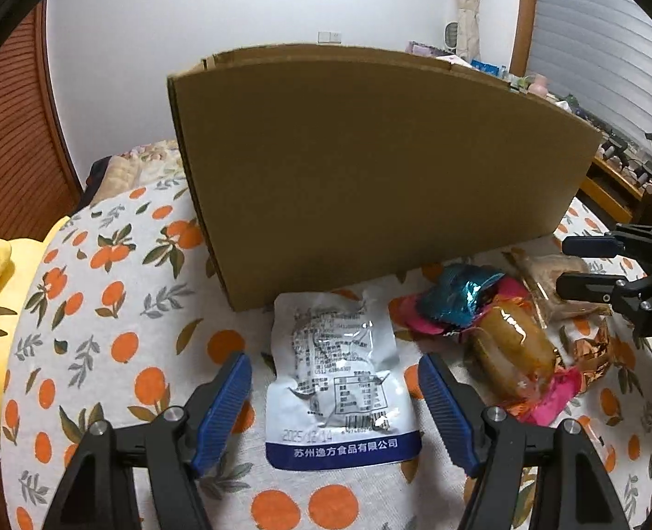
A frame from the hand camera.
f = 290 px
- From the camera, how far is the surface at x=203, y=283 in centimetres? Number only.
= 16.8
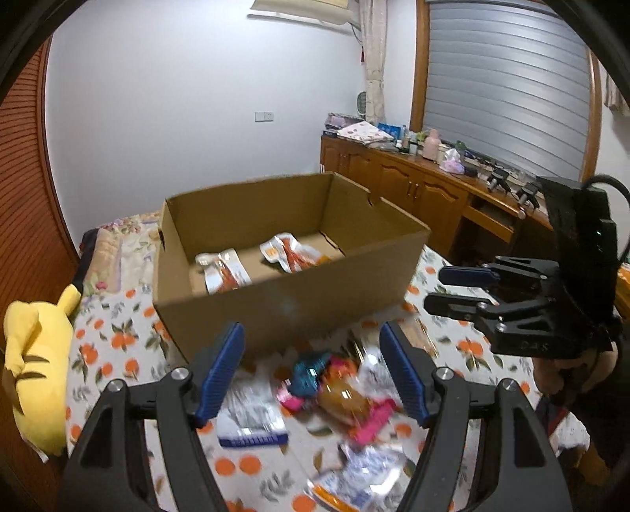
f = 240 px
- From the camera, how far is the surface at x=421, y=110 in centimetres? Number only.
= 157.3
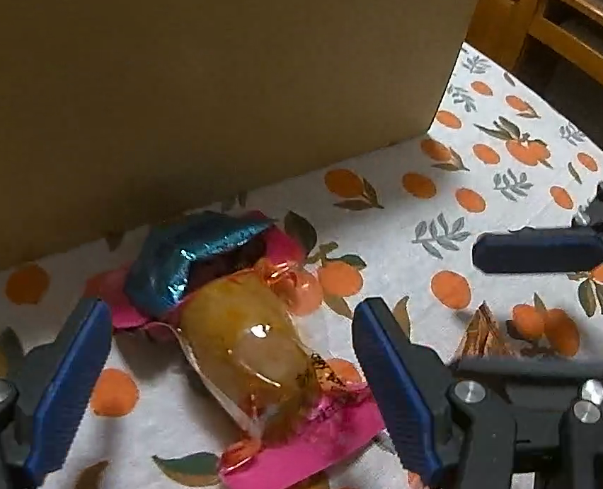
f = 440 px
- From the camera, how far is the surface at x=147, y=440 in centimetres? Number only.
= 13.1
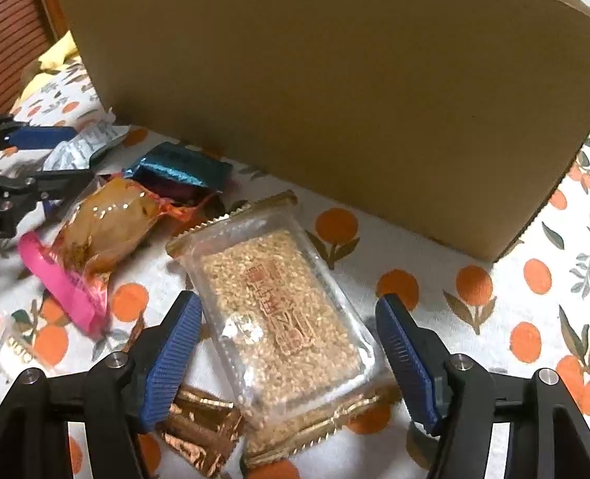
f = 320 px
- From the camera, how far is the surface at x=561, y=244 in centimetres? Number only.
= 14.2
